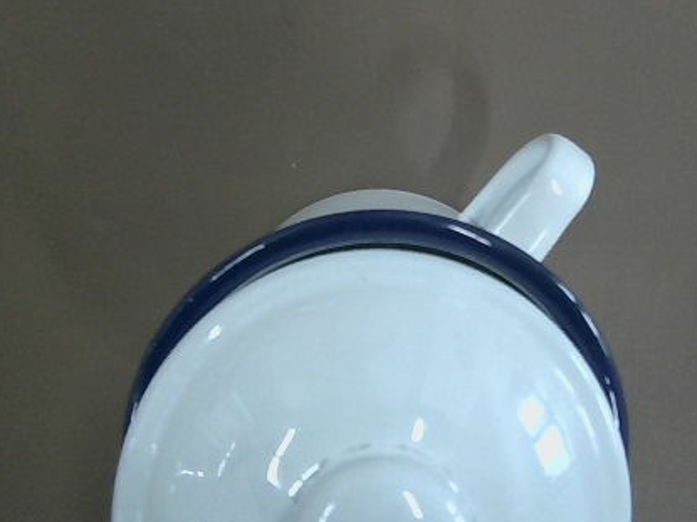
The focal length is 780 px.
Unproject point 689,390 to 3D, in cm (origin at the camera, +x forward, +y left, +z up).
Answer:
(26.8, -11.9, -4.5)

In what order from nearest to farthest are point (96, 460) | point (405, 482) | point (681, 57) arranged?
point (405, 482), point (681, 57), point (96, 460)

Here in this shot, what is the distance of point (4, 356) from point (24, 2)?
0.382 ft

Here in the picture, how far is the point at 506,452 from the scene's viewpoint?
140 mm

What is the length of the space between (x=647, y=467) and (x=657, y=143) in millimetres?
115

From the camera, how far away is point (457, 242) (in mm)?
160

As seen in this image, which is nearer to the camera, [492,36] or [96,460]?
[492,36]

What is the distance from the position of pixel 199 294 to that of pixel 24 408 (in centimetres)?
14.3

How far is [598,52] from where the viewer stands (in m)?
0.246

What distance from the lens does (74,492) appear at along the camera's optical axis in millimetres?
283

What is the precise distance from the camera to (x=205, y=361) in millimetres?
144

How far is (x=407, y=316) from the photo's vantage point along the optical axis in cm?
14.2

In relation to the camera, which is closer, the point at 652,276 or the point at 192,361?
the point at 192,361

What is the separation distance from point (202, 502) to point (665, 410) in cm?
18.6

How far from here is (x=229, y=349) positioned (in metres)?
0.144

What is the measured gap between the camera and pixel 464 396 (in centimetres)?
14.0

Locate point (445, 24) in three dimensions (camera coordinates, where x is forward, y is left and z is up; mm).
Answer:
(246, -31, 76)

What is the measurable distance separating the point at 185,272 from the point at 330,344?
13.5 centimetres

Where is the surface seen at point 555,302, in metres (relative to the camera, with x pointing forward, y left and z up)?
(0.163, -0.044, -0.009)

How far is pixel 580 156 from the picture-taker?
188 millimetres

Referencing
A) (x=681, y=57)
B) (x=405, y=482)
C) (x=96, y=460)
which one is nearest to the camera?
(x=405, y=482)

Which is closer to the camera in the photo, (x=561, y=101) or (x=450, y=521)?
(x=450, y=521)

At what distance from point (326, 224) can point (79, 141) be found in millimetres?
130
